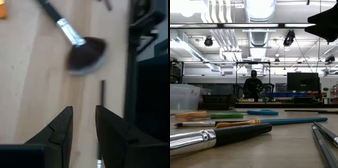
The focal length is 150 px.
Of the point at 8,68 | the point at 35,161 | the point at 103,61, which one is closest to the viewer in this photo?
the point at 35,161

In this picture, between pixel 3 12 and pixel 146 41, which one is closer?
pixel 3 12

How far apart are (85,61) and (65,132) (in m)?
0.15

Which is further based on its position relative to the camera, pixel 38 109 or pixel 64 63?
pixel 64 63

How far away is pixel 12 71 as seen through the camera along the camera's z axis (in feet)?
0.59

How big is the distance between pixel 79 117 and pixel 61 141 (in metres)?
0.14

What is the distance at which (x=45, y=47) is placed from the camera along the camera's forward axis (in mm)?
199

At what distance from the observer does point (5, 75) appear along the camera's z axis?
17.6 cm

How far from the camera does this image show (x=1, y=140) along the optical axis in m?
0.16

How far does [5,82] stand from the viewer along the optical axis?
0.571ft

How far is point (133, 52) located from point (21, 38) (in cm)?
16.7

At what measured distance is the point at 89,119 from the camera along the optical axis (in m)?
0.20

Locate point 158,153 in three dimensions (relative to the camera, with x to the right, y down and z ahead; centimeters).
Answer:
(2.0, 1.9, 4.4)

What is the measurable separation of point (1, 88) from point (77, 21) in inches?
5.57

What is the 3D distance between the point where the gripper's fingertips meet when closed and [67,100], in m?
0.09

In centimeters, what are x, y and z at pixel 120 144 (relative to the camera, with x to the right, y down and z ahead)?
(1.6, 2.6, 6.7)

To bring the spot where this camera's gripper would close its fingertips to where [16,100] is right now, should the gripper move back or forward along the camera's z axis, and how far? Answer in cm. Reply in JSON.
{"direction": "forward", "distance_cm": 6.5}

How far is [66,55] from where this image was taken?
8.10 inches

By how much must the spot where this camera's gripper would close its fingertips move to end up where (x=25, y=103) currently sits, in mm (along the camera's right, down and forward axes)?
(-71, 4, 68)

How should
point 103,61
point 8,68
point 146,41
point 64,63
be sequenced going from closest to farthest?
point 8,68
point 64,63
point 103,61
point 146,41

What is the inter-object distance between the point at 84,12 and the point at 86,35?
1.50 inches

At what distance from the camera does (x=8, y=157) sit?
0.03 meters

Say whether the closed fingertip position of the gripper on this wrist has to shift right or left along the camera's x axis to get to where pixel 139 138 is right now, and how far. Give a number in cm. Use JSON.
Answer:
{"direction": "right", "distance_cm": 2.3}

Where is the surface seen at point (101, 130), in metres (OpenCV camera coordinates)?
(0.010, 0.028, 0.091)

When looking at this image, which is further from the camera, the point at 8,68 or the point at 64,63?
the point at 64,63

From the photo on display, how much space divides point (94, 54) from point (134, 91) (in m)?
0.08

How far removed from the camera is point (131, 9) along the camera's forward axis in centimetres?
25.6
